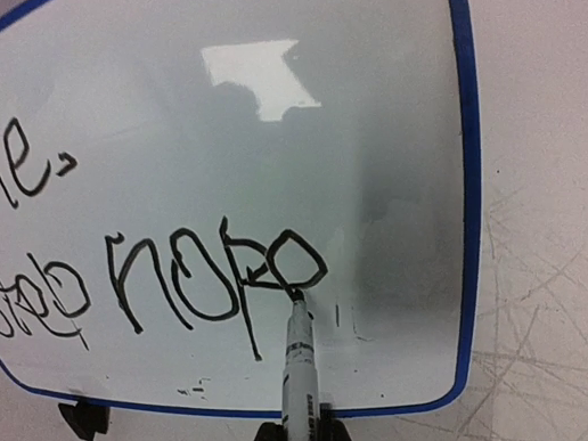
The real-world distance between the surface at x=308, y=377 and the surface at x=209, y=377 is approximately 0.095 metres.
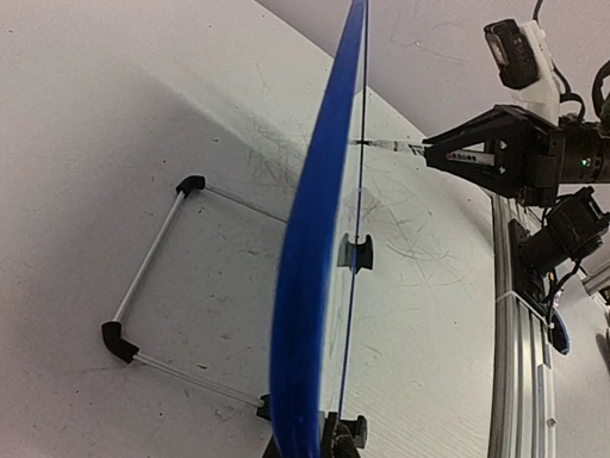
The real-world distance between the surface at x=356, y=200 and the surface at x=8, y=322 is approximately 0.339 metres.
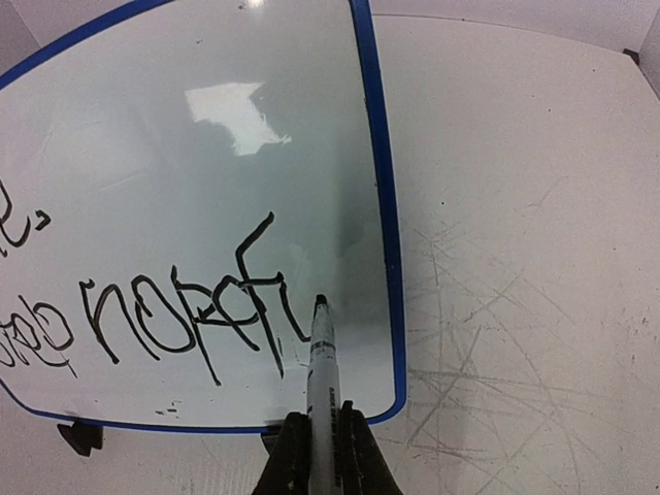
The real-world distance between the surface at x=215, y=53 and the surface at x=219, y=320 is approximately 0.103 metres.
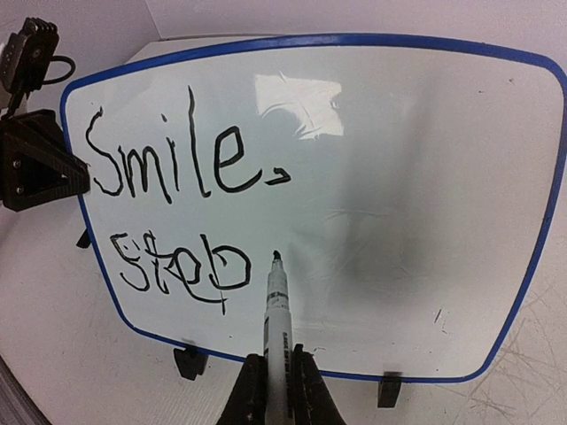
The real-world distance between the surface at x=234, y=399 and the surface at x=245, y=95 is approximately 0.123 metres.
